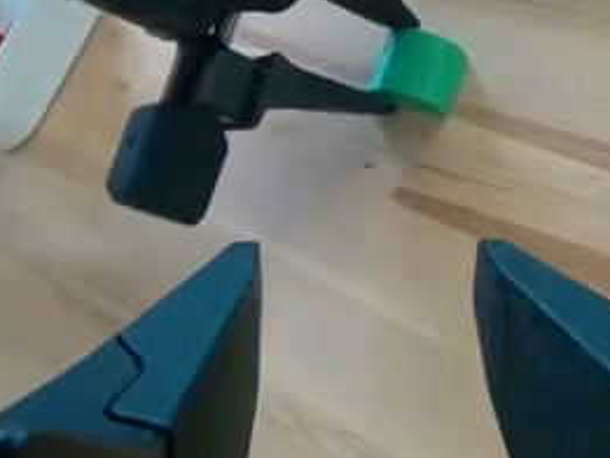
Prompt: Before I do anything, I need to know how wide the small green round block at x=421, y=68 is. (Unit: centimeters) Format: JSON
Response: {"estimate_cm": 3.6}

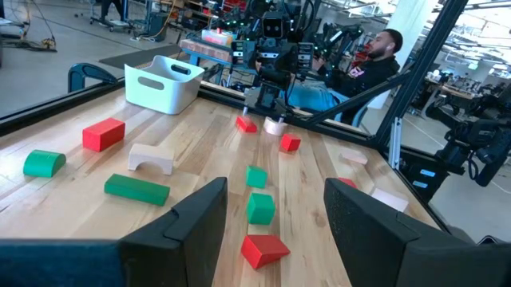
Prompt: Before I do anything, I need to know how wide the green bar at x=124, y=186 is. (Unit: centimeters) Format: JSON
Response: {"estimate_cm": 2.5}

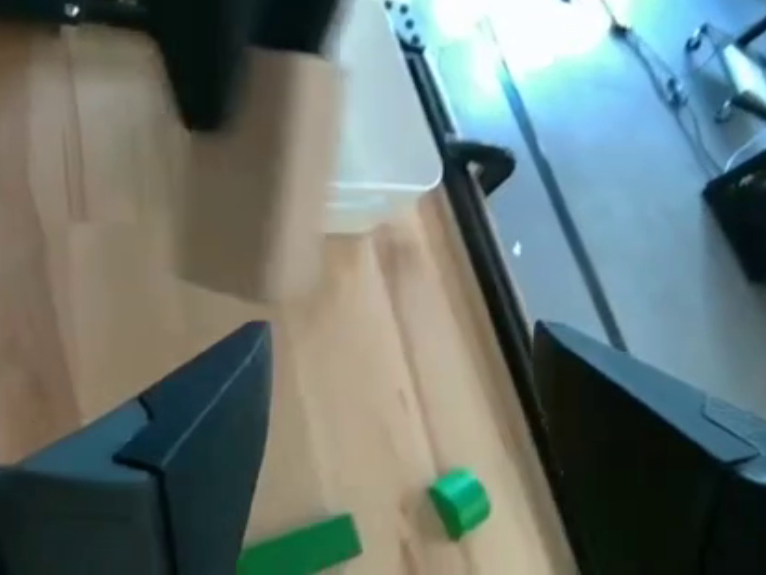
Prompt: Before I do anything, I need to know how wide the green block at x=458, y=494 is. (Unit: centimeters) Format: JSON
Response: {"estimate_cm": 3.4}

